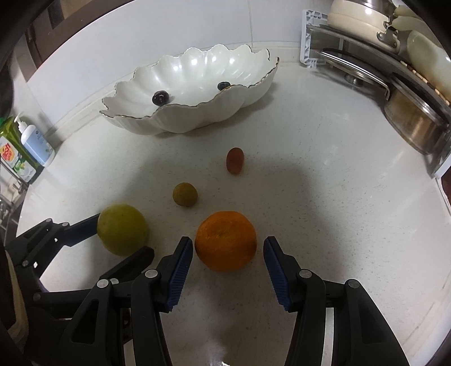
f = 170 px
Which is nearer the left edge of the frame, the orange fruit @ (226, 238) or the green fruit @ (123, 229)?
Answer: the green fruit
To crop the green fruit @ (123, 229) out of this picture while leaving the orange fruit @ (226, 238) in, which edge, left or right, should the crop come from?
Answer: left
